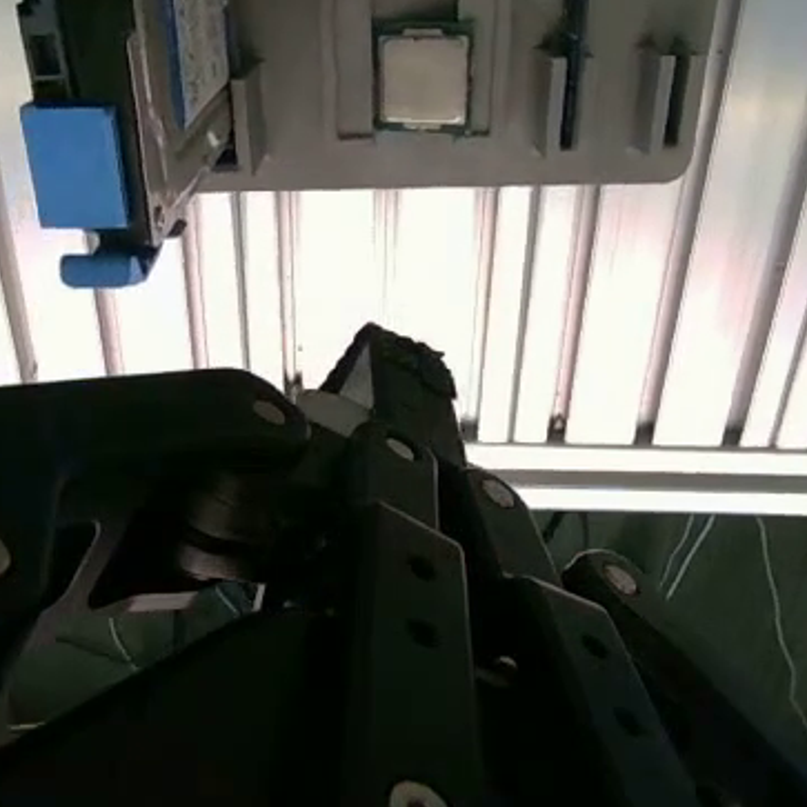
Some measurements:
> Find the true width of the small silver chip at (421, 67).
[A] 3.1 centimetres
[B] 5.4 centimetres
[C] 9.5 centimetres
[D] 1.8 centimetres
[A]
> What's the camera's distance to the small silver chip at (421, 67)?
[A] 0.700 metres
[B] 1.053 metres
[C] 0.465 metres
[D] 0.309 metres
[D]
